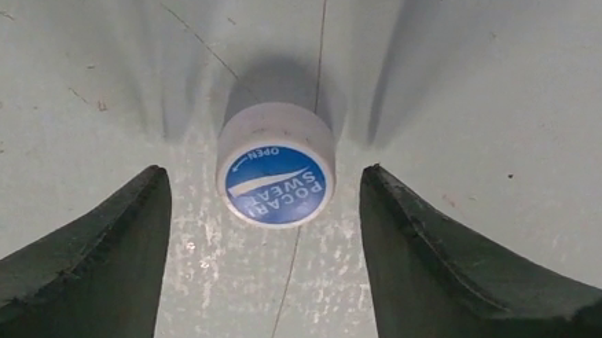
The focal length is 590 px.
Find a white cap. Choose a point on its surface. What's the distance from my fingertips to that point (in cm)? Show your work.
Where the fingertips would meet: at (263, 181), depth: about 14.9 cm
White cap: at (275, 146), depth: about 13.7 cm
Ahead = object depth - fingertip depth = 13.7 - 14.9 = -1.2 cm
Right of the fingertips: about 0.3 cm
Down from the fingertips: about -0.9 cm
Total distance = sqrt(ahead^2 + right^2 + down^2) = sqrt((-1.2)^2 + 0.3^2 + (-0.9)^2) = 1.5 cm
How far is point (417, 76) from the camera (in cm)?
14.2
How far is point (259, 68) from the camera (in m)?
0.143
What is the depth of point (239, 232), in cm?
17.2
